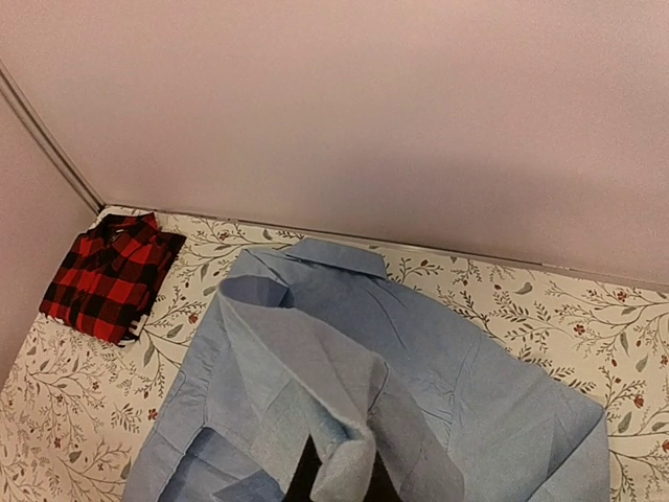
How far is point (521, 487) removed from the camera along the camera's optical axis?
28.2 cm

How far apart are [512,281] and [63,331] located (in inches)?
28.84

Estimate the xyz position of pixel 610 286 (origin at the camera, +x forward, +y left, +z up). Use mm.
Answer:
(388, -377, -50)

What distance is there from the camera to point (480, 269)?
44.4 centimetres

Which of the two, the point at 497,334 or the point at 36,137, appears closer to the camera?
the point at 497,334

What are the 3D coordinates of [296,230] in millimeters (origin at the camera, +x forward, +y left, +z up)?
(540, 61, 28)

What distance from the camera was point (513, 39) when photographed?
22.9 centimetres

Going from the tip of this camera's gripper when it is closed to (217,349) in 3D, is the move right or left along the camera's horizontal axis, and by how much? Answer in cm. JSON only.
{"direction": "left", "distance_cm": 15.3}

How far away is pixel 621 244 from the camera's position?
354 millimetres

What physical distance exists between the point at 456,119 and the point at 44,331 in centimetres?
75.2

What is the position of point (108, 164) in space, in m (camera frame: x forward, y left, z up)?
(0.563, 0.429, 0.159)

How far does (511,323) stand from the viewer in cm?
39.3

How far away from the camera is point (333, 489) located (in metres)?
0.06

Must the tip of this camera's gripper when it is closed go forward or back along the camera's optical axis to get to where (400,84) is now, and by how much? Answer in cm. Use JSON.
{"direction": "forward", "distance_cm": 20.7}

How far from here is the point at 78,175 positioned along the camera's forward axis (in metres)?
0.63

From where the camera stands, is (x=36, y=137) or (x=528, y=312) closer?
(x=528, y=312)

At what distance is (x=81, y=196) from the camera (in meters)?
0.66

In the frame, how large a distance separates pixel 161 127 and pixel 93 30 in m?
0.17

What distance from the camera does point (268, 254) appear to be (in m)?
0.52

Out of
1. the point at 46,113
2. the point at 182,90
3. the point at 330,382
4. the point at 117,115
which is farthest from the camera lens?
the point at 46,113

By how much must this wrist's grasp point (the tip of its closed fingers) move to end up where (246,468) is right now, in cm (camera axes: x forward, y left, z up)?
(25.0, 10.4, -19.5)

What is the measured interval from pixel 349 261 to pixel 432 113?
232mm

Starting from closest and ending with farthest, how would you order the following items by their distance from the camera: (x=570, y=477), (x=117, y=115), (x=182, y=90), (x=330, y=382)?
1. (x=330, y=382)
2. (x=570, y=477)
3. (x=182, y=90)
4. (x=117, y=115)

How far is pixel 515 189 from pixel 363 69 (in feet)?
0.68

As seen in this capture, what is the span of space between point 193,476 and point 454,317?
0.37 metres

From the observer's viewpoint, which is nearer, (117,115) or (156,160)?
(117,115)

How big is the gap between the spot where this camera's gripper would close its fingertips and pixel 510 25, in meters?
0.29
